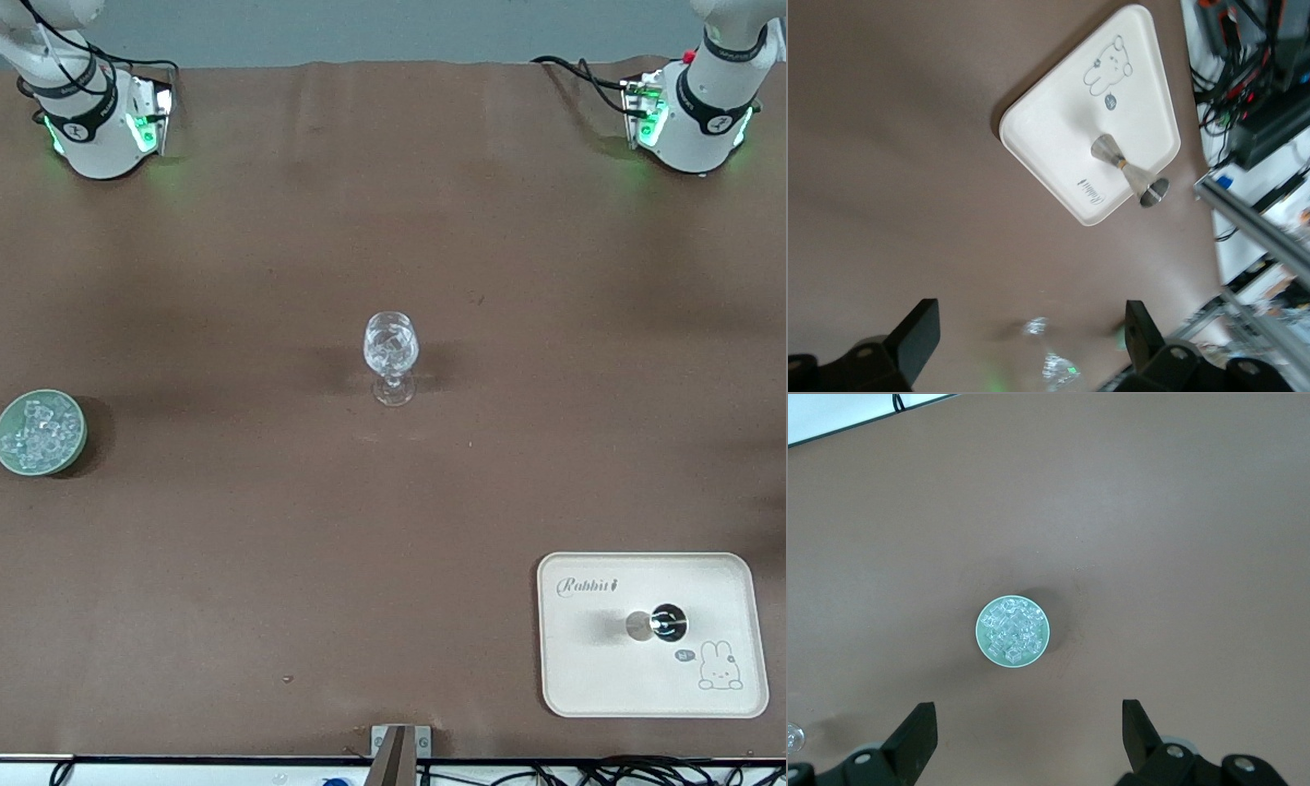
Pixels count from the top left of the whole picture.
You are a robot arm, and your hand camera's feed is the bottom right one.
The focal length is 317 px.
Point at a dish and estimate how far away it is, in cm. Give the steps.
Pixel: (1014, 631)
Opposite edges: (979, 614), (1046, 648)
Size in pixels = √((1046 - 979)² + (648 - 614)²) = 75 px
True size ≈ 13.6 cm
Depth = focal length × true size / size in pixels = 317 × 13.6 / 75 = 57.5 cm
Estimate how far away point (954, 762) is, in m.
0.662
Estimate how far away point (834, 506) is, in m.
0.594
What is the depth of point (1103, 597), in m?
0.615
